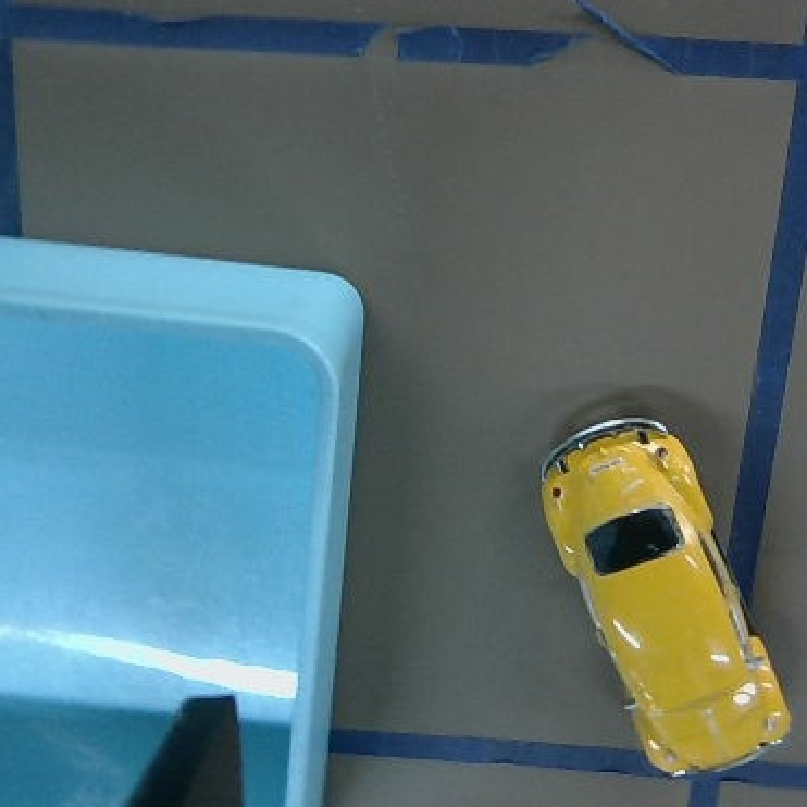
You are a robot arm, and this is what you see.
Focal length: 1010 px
**Turn this picture through a full turn: is the light blue bin at <57, 466> then on the right or left of it?**
left

**Which half of a non-mirrored copy of this photo contains the yellow beetle car, right or left?**
right

